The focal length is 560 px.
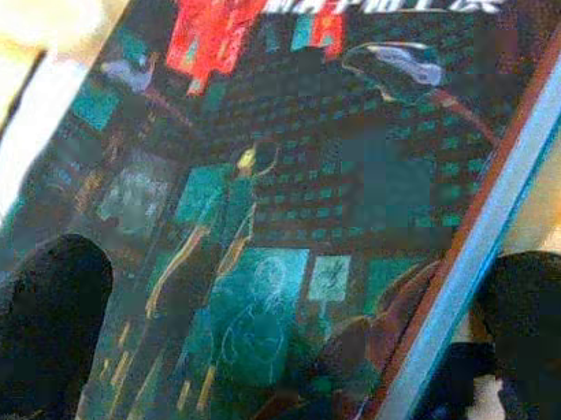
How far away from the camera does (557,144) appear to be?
0.094 metres

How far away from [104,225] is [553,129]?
0.111 m

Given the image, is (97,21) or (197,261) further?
(97,21)

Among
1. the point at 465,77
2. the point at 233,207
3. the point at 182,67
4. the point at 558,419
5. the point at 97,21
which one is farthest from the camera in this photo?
the point at 97,21

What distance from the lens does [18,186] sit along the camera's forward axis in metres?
0.187

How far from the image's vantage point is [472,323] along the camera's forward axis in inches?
3.83

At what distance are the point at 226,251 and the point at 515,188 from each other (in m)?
0.059

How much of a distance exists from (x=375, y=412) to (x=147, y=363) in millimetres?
57

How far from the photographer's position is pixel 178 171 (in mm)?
138

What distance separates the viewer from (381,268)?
9.4 cm

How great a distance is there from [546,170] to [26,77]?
0.178 metres

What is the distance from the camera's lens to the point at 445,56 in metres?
0.101

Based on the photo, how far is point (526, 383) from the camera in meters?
0.081

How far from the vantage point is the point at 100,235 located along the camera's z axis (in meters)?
0.149

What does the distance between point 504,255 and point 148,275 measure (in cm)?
8.0

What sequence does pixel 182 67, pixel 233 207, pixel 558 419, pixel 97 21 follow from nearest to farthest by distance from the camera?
1. pixel 558 419
2. pixel 233 207
3. pixel 182 67
4. pixel 97 21

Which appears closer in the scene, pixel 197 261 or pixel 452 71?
pixel 452 71

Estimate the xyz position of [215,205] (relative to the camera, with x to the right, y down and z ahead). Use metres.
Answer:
(-0.015, -0.001, 0.126)

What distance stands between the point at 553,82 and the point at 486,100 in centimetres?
1.0

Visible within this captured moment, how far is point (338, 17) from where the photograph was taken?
4.78 inches

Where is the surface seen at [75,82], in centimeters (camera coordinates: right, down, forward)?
(-7.0, -4.3, 18.4)

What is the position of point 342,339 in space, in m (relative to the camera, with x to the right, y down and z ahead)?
(0.010, 0.022, 0.093)
